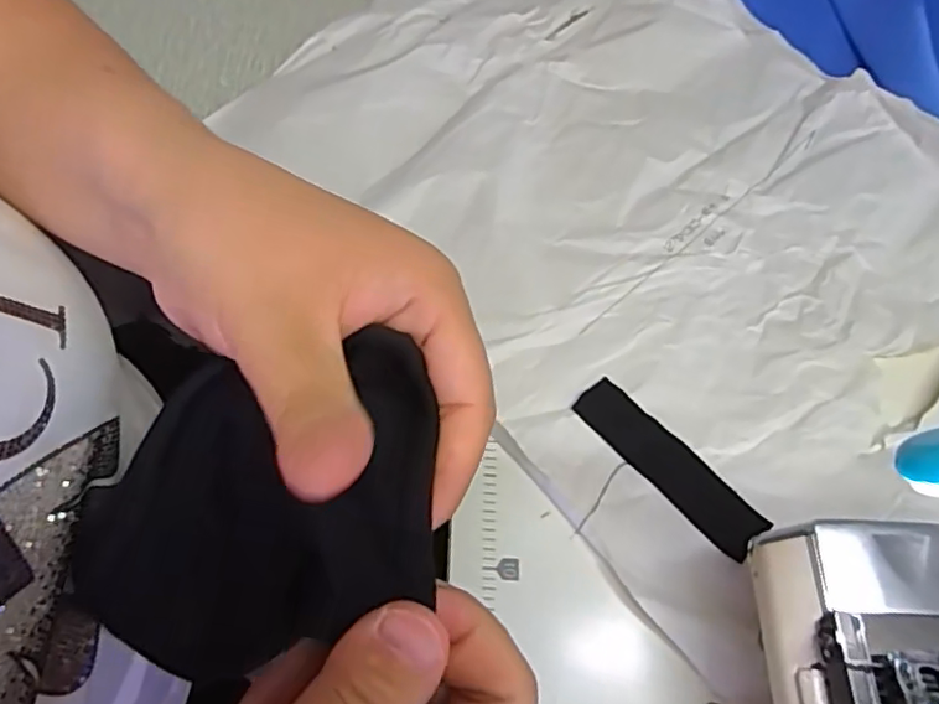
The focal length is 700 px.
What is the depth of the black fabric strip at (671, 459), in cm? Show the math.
Endpoints: (584, 391), (749, 543)
True span ≈ 12.4 cm
Span in pixels = √((749 - 584)² + (543 - 391)²) = 224 px
Depth = focal length · true span / span in pixels = 700 · 12.4 / 224 = 38.8 cm
